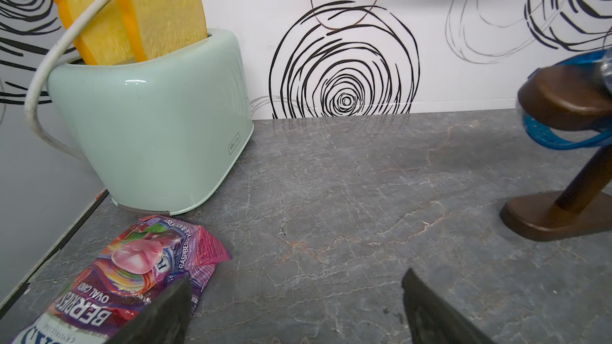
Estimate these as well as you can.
How much lateral travel brings the tool tip in line with the mint-green toaster?
Options: left: 12.5 centimetres | right: 12.5 centimetres
left: 12.5 centimetres

In the robot's wrist image, does the tool tip move up or down to aim at the mint-green toaster?
Options: down | up
up

Let me know the depth of the mint-green toaster.
Options: 20.8 centimetres | 43.7 centimetres
20.8 centimetres

